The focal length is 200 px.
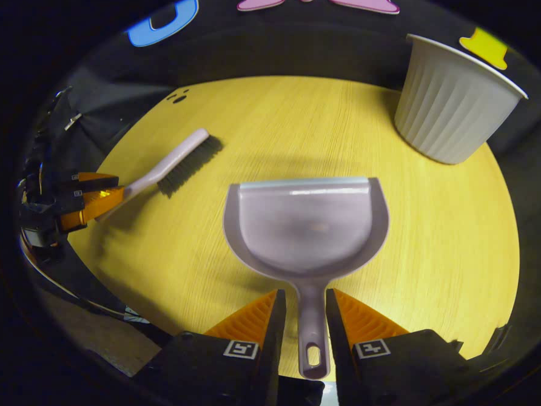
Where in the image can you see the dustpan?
[305,227]

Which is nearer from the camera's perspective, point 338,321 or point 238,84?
point 338,321

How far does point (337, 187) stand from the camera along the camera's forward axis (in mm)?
182

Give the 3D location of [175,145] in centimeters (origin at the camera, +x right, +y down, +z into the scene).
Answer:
(-21.1, -14.0, 36.9)

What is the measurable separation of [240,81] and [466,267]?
711 mm

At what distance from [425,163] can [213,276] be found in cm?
35.6

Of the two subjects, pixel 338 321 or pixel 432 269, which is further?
pixel 432 269

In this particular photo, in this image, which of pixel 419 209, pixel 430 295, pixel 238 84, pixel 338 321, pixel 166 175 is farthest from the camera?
pixel 238 84

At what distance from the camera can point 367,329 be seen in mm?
74

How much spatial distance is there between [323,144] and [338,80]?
0.954 feet

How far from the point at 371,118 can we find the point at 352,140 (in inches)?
3.51

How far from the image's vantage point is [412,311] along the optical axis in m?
0.140

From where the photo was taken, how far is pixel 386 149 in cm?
25.3

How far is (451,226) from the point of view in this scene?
17.2 cm

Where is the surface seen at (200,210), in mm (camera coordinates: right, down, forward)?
(-100, 12, 262)

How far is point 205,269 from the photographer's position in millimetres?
219

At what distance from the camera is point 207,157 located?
0.308m

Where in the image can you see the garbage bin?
(453, 105)

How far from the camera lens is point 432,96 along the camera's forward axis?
0.151m
